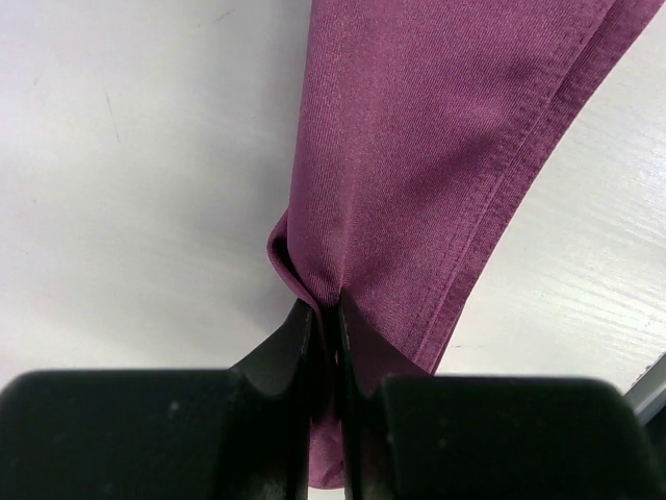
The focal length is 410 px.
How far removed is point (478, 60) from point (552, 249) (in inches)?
3.25

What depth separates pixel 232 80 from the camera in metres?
0.141

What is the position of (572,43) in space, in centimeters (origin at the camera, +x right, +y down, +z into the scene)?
(7.3, -6.6, 12.1)

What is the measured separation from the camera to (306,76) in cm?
12.2

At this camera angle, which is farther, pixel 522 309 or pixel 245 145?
pixel 522 309

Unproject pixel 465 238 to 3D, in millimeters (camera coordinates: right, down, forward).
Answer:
(50, -8, 153)

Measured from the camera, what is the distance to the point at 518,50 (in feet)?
0.403

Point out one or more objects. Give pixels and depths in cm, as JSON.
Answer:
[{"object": "napkin", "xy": [416, 156], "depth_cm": 13.9}]

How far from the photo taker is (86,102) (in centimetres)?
14.6

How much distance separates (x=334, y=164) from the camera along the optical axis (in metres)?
0.129

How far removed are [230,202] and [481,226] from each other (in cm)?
9.8

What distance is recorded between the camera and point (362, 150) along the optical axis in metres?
0.134

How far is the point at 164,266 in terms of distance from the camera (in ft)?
0.571

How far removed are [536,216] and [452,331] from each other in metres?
0.059

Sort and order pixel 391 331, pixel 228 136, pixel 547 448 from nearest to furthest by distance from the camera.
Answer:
pixel 547 448, pixel 228 136, pixel 391 331

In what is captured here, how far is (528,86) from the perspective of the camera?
0.128 meters

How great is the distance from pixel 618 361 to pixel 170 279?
20.9cm

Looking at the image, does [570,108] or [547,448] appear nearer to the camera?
[547,448]
